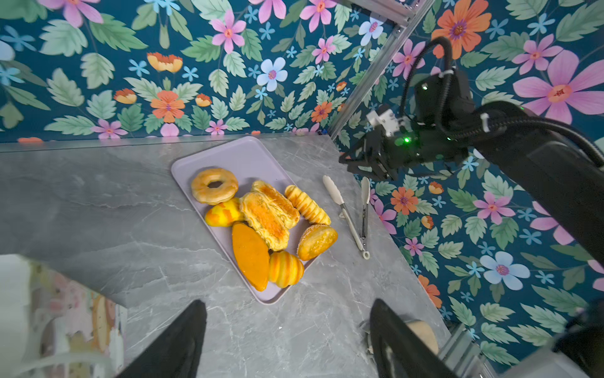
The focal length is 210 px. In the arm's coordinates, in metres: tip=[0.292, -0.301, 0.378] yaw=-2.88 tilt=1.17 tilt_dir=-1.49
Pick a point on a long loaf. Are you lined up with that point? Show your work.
Long loaf: at (303, 202)
Spot straight below the gripper: (205, 354)
Error right in the picture ~ 0.161 m
Error up in the picture ~ 0.289 m
Picture right, in the arm's axes = (cos(yaw), sin(yaw)) = (cos(-2.88), sin(-2.88)) = (-0.966, -0.259)
Picture up, in the arm's axes = (-sin(yaw), cos(yaw)) = (0.259, -0.966)
Move = error right * picture right + error up * picture up = 0.161 * (-0.966, -0.259) + 0.289 * (0.259, -0.966) = (-0.081, -0.321) m
Goal = tip + move = (0.292, -0.301) + (-0.081, -0.321) = (0.211, -0.622) m
Length of the move = sqrt((-0.081)**2 + (-0.321)**2) = 0.331 m
Lined up (within 0.02 m)? 0.331 >= 0.02, so no
